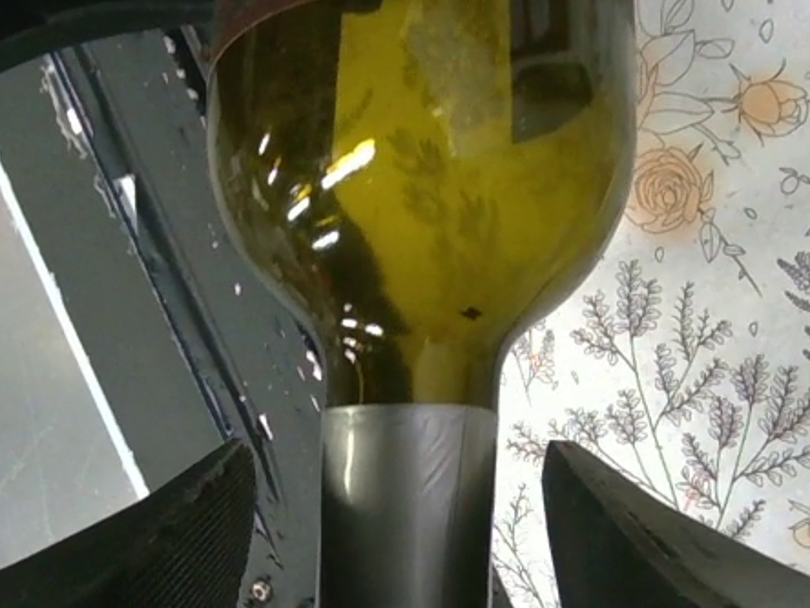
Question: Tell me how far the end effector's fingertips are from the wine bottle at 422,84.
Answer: I'd put it at 6.9 cm.

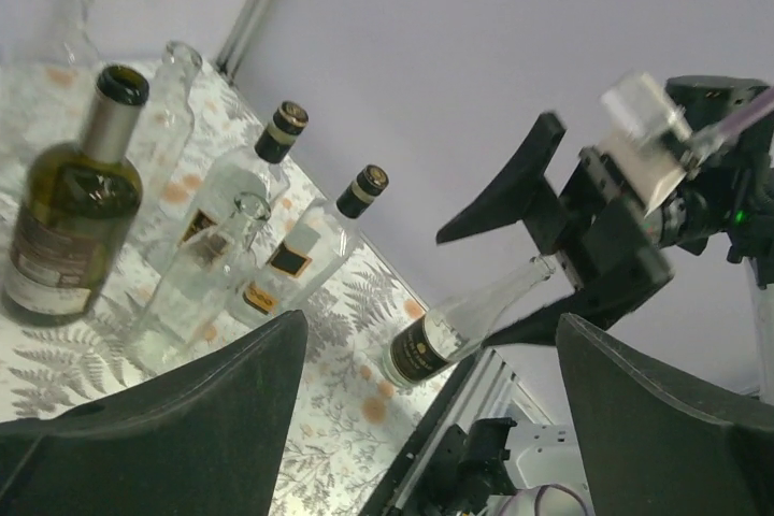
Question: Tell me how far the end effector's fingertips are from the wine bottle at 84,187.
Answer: I'd put it at 32.7 cm.

